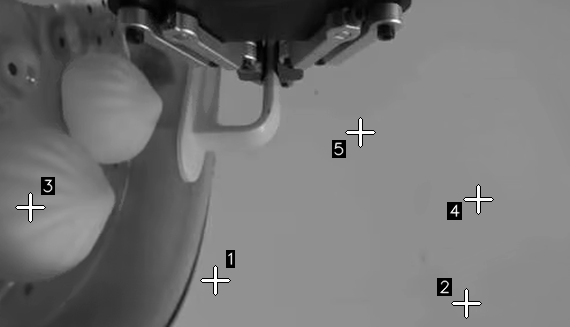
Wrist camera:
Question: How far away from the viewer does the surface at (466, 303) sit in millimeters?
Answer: 478 mm.

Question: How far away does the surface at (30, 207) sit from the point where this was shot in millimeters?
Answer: 164 mm.

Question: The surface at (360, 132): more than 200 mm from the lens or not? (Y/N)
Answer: Y.

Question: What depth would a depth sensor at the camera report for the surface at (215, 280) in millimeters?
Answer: 493 mm.

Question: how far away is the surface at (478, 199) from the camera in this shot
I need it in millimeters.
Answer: 498 mm.

